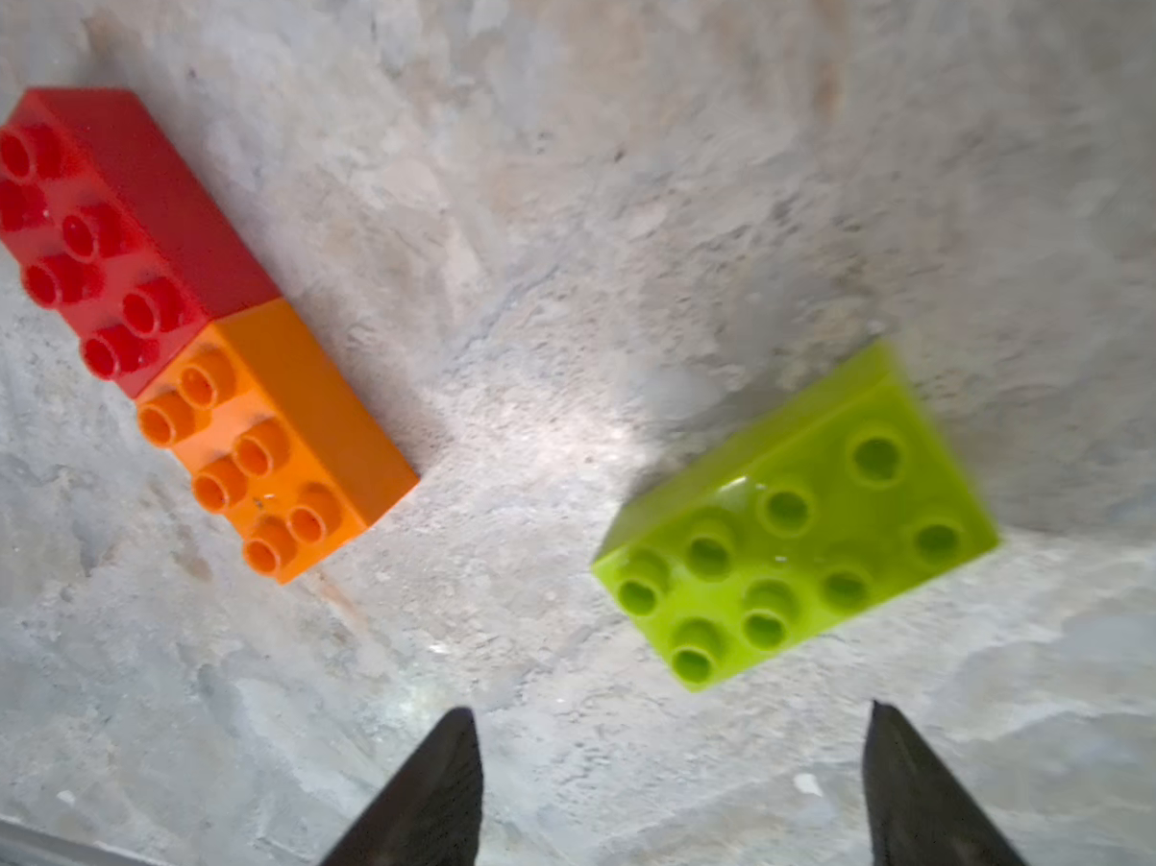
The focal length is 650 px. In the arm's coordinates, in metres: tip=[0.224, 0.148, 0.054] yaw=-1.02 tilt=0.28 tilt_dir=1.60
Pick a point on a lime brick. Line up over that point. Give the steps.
Lime brick: pixel (797, 518)
Spot straight below the gripper: (696, 632)
Error right in the image ~ 0.017 m
Error up in the image ~ 0.024 m
Image right, in the arm's axes = (cos(yaw), sin(yaw)) = (cos(-1.02), sin(-1.02)) = (0.523, -0.852)
Image up, in the arm's axes = (-sin(yaw), cos(yaw)) = (0.852, 0.523)
Move = error right * image right + error up * image up = 0.017 * (0.523, -0.852) + 0.024 * (0.852, 0.523) = (0.029, -0.002) m
Target = tip + move = (0.224, 0.148) + (0.029, -0.002) = (0.253, 0.146) m
Distance to move = sqrt(0.029**2 + (-0.002)**2) = 0.029 m
Already lined up (within 0.02 m)? 0.029 >= 0.02, so no
